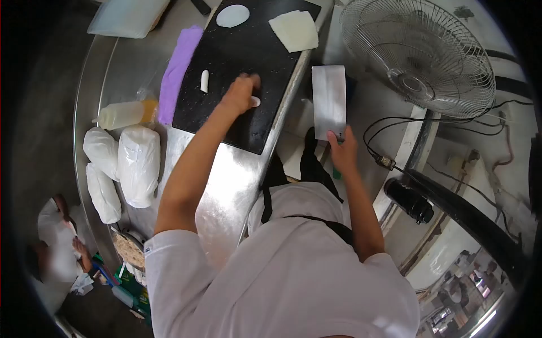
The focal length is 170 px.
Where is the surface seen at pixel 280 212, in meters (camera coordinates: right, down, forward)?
(0.006, 0.097, 0.463)

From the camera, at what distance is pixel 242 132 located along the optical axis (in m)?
0.487

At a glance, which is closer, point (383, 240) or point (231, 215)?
point (383, 240)

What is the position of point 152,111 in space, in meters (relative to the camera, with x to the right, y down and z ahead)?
(-0.411, -0.215, 0.427)

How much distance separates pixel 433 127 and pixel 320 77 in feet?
1.851

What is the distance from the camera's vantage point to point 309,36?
1.244 feet

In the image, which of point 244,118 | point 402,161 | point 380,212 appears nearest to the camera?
point 244,118

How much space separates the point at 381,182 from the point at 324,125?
0.371m

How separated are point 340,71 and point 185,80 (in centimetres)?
44.3

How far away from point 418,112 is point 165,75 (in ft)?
3.026

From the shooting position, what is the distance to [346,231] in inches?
17.80

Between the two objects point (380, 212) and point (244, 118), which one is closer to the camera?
point (244, 118)

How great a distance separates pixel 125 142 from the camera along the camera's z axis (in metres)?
0.361

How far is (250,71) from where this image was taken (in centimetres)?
41.7

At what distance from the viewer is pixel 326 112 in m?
0.415

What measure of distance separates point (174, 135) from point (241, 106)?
0.997 feet

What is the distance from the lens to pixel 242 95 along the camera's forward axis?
0.353m

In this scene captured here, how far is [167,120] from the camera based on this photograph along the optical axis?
46.5 cm

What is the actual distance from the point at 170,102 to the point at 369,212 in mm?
661

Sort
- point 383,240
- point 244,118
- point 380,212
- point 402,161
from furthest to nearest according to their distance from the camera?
point 380,212
point 402,161
point 244,118
point 383,240

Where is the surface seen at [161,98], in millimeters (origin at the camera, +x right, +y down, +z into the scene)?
(-382, -258, 433)

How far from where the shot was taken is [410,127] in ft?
1.696

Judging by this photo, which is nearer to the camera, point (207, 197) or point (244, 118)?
point (244, 118)
